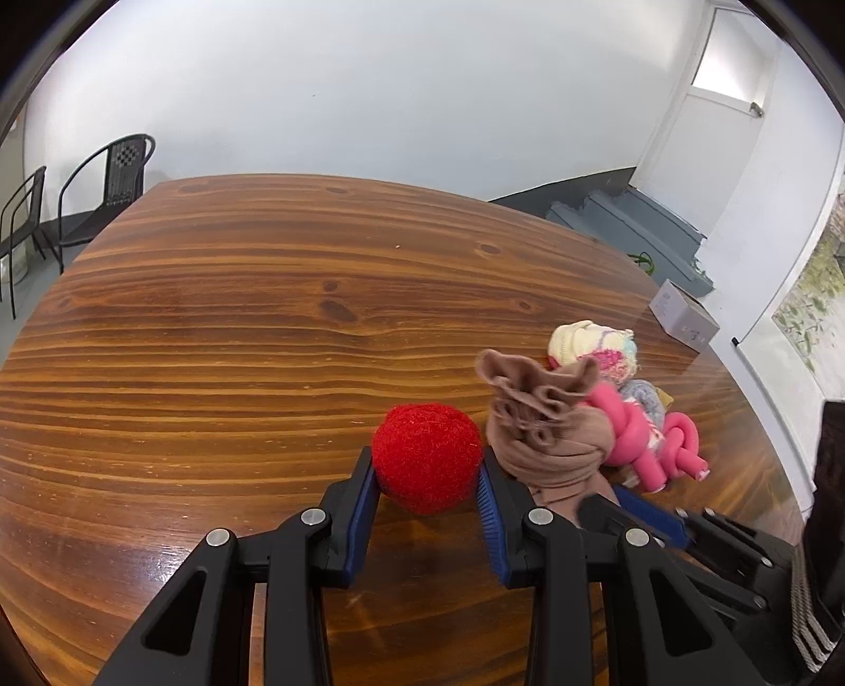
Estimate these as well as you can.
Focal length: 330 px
Q: For the longest reach from an image edge to the knotted pink foam tube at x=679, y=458, should the arm enter from the left or right edge? Format: JSON
A: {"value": "left"}
Q: In standard pixel coordinates, does the fuzzy red ball have a smaller x-coordinate than the knotted pink foam tube? Format: JSON
A: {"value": "yes"}
